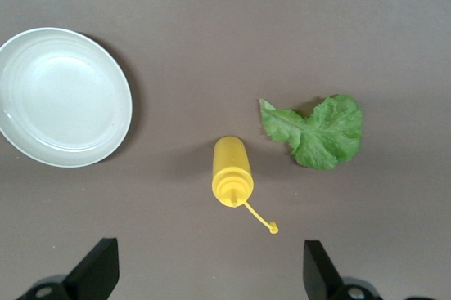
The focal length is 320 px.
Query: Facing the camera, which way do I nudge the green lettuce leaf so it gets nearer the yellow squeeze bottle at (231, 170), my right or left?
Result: right
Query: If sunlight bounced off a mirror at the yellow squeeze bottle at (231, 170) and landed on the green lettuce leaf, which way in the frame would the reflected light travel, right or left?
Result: right
